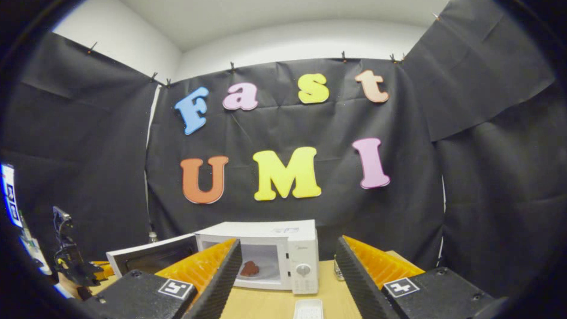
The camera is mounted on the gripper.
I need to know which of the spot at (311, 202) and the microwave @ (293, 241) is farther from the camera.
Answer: the spot at (311, 202)
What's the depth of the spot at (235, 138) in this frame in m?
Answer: ~1.09 metres
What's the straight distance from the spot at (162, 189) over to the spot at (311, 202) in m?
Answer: ~0.87 metres
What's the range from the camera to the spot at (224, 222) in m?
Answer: ~0.94 metres
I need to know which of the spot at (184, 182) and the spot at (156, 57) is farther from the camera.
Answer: the spot at (156, 57)
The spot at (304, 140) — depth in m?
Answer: ~1.04 metres
